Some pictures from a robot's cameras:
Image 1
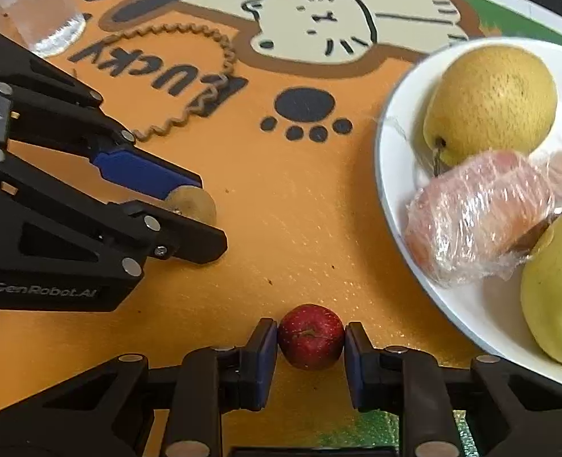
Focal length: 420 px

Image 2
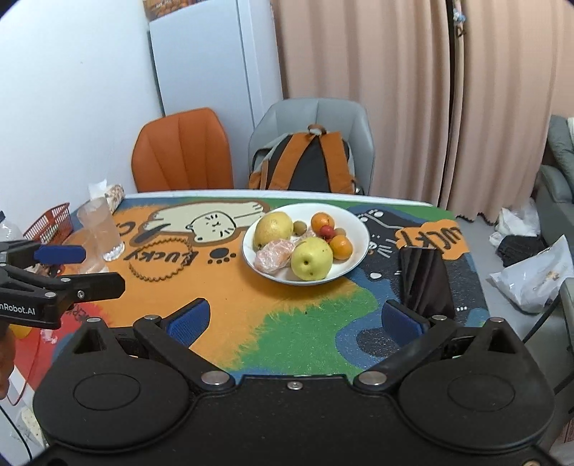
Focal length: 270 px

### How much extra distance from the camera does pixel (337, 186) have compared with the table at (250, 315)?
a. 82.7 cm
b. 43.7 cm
b

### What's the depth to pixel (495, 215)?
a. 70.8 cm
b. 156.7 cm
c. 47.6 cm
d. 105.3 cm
b

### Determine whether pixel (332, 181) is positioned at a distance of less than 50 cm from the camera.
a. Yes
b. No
b

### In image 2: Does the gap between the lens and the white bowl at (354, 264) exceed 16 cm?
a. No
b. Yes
b

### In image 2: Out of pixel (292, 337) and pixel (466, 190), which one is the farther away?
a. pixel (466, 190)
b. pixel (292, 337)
a

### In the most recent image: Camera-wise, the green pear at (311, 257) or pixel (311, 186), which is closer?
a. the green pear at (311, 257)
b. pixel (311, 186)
a

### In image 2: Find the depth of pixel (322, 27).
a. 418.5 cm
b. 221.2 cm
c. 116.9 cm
c

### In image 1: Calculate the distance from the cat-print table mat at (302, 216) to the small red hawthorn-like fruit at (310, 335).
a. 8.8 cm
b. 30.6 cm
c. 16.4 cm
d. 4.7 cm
a

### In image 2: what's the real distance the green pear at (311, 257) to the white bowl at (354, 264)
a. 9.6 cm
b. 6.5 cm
b

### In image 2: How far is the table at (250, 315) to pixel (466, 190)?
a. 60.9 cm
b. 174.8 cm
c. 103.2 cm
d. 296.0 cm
b

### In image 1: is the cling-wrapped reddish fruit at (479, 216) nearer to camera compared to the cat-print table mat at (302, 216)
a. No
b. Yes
b

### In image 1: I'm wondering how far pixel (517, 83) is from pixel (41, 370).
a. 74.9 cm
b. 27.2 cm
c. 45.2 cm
b

